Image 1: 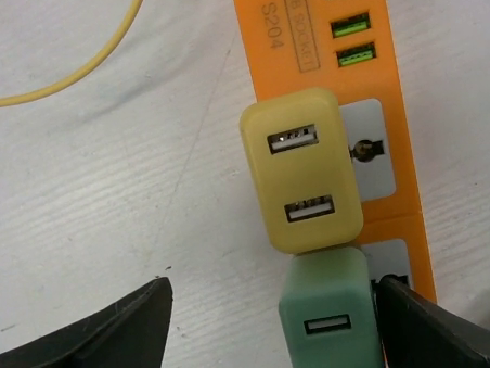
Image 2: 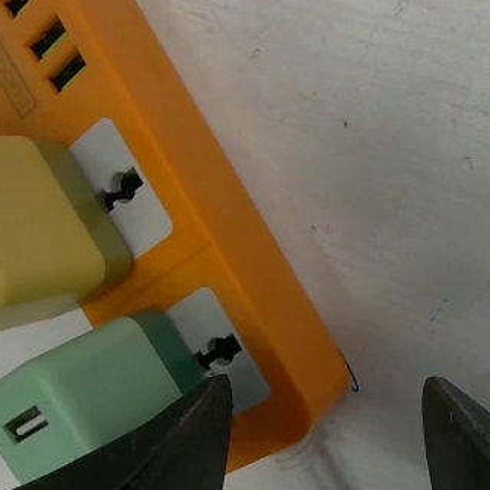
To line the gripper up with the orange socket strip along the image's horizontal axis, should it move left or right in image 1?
Right
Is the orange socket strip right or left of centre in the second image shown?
Left
